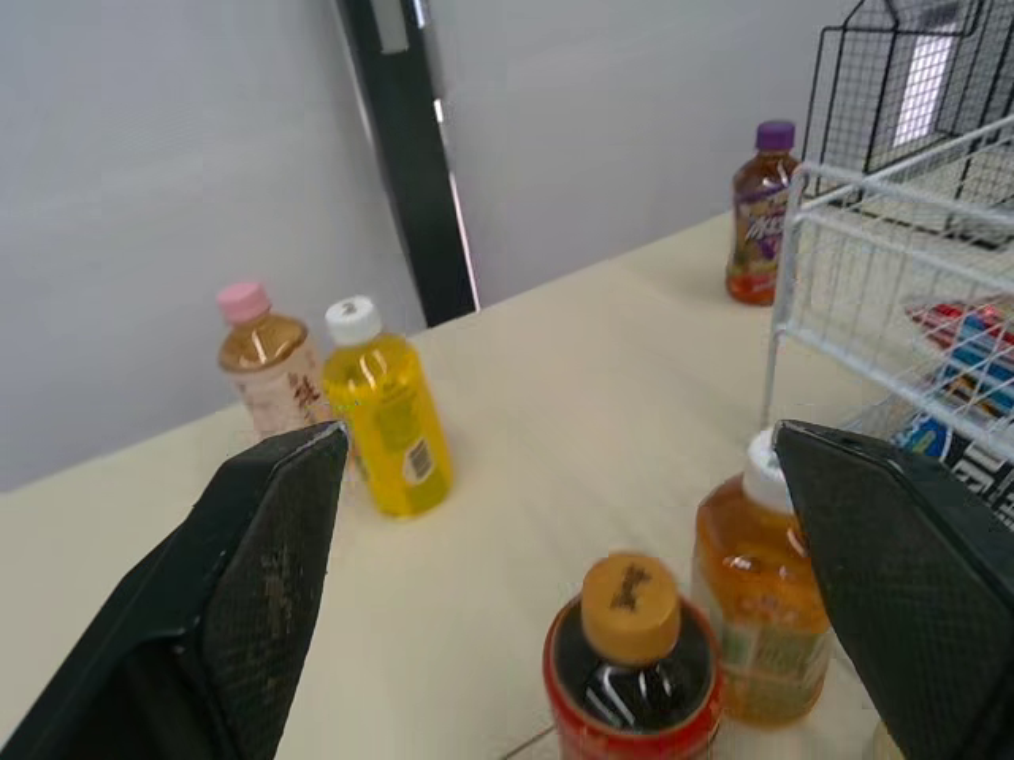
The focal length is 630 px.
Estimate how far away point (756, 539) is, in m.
0.237
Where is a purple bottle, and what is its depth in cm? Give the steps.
Pixel: (761, 216)
Edge pixels: (741, 303), (775, 121)
Size in the image = √((775 - 741)² + (303 - 121)²) = 185 px
Actual size ≈ 15.7 cm
Distance from the camera = focal length × actual size / size in the image = 630 × 15.7 / 185 = 53.5 cm
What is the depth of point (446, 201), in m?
0.786
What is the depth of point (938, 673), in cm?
6.6
